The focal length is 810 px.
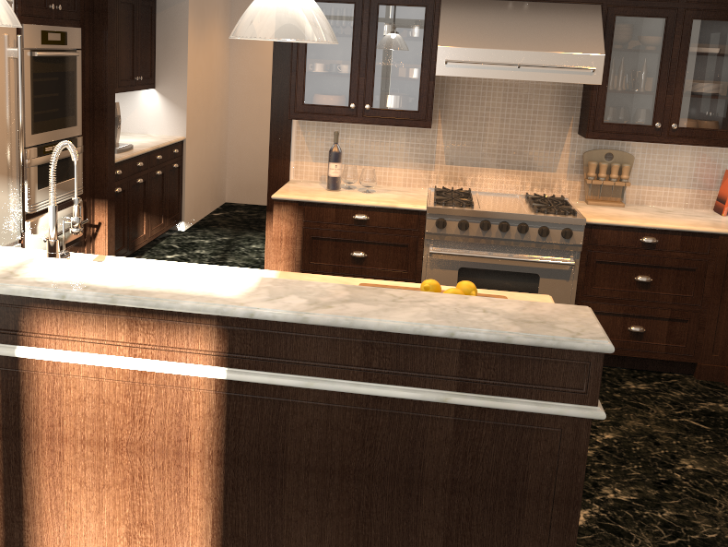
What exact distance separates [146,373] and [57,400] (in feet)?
0.97

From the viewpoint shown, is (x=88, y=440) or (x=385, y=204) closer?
(x=88, y=440)

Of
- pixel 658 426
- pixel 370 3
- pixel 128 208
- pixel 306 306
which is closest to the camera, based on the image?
pixel 306 306

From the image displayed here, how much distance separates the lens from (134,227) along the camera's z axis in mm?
6475

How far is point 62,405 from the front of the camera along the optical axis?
237 centimetres

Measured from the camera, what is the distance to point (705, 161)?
5.22 meters

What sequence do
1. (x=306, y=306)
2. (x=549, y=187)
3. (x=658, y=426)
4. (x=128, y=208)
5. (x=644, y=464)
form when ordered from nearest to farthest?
(x=306, y=306) → (x=644, y=464) → (x=658, y=426) → (x=549, y=187) → (x=128, y=208)

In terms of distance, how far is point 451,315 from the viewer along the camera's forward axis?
2268 millimetres

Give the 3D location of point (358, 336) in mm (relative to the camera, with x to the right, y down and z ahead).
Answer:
(-17, 168, 2221)

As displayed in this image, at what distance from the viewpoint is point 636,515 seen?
3.46m

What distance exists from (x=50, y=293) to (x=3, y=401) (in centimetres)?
39

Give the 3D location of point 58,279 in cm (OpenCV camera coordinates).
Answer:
(-89, 2, 235)

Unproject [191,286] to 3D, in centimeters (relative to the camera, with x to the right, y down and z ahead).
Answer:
(-51, 4, 237)

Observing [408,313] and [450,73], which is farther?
[450,73]

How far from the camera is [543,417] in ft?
7.32

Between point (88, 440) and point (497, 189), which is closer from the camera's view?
point (88, 440)

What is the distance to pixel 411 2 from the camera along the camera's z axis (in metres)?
4.83

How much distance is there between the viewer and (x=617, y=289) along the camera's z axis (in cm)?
488

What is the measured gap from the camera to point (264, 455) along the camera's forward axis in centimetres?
235

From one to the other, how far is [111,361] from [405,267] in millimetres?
2859

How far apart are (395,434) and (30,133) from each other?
3344 millimetres

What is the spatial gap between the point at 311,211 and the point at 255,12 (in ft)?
9.01

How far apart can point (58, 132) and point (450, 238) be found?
2525 millimetres
